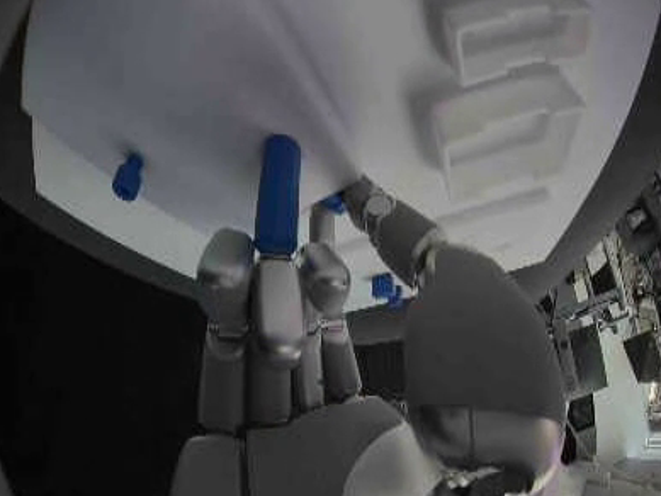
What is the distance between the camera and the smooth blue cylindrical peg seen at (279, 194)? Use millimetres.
approximately 78 mm
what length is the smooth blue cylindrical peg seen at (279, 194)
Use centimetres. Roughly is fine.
approximately 4 cm
